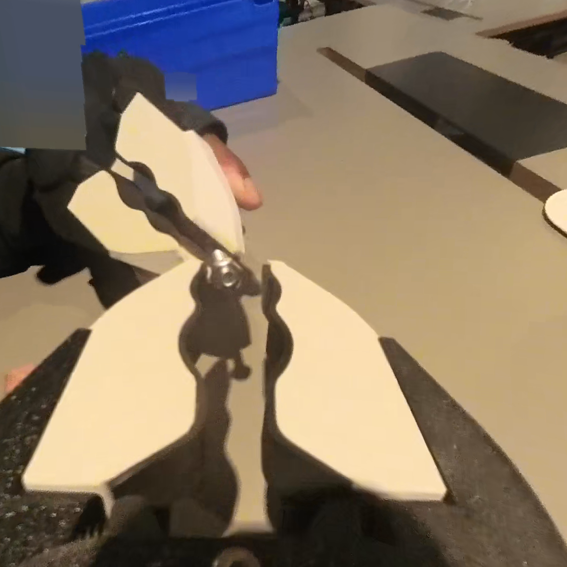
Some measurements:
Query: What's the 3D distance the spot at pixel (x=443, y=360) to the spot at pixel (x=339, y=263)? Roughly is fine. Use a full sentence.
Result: The Euclidean distance from the spot at pixel (x=443, y=360) to the spot at pixel (x=339, y=263) measures 9 cm.
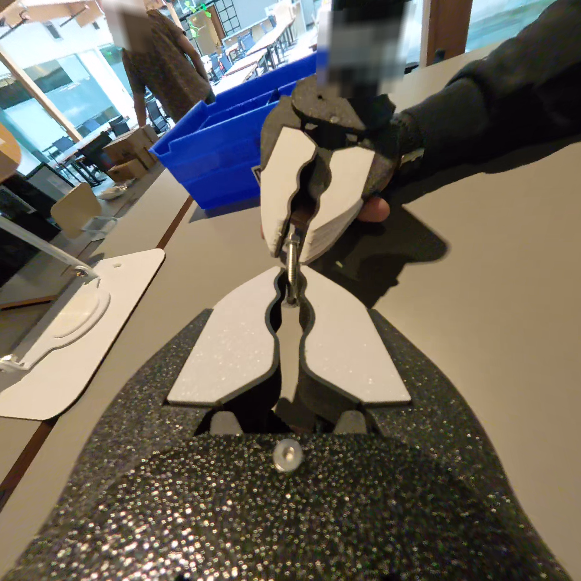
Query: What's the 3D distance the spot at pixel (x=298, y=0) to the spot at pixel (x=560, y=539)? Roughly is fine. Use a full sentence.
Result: The Euclidean distance from the spot at pixel (x=298, y=0) to the spot at pixel (x=560, y=539) measures 725 cm.
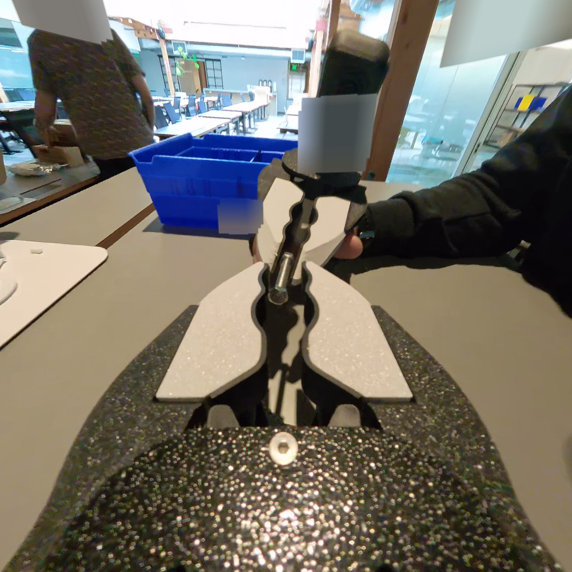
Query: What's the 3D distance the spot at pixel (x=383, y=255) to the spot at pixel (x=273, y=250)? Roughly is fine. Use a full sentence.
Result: The Euclidean distance from the spot at pixel (x=383, y=255) to the spot at pixel (x=273, y=250) measures 25 cm.
